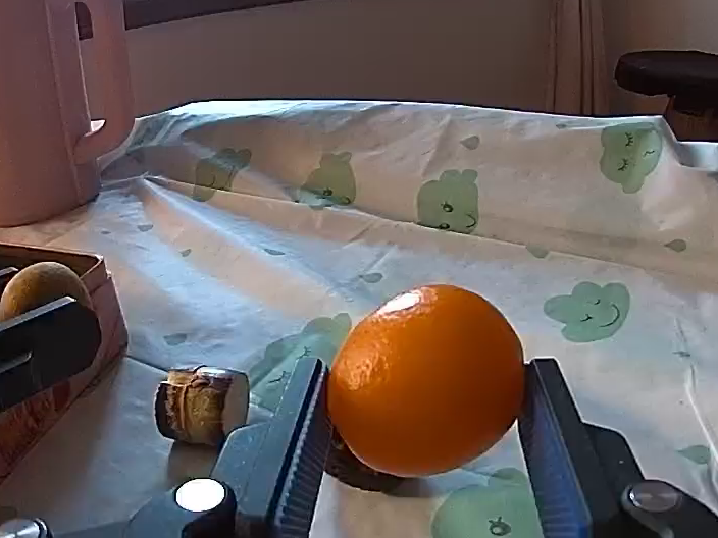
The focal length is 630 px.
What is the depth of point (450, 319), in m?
0.113
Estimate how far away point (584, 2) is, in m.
2.226
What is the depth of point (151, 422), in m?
0.243
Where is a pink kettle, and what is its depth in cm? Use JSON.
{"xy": [31, 148], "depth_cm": 43.9}
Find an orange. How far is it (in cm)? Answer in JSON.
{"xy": [426, 382], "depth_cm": 10.7}
